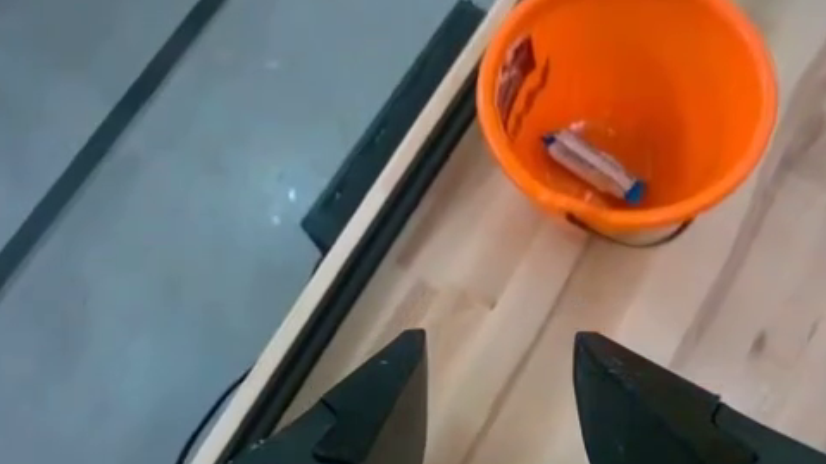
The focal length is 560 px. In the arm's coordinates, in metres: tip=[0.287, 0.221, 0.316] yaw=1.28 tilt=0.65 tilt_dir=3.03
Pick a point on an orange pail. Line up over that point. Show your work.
Orange pail: at (628, 87)
Going straight down, the gripper lands at: (525, 403)
Error right in the image: about 0.084 m
Error up in the image: about 0.224 m
Image right, in the arm's axes = (cos(yaw), sin(yaw)) = (cos(1.28), sin(1.28)) = (0.287, 0.958)
Image up, in the arm's axes = (-sin(yaw), cos(yaw)) = (-0.958, 0.287)
Move = error right * image right + error up * image up = 0.084 * (0.287, 0.958) + 0.224 * (-0.958, 0.287) = (-0.190, 0.145) m
Goal = tip + move = (0.287, 0.221) + (-0.190, 0.145) = (0.097, 0.366) m
Distance to move = sqrt((-0.190)^2 + 0.145^2) = 0.239 m
Lined up already (within 0.02 m)? 0.239 >= 0.02, so no
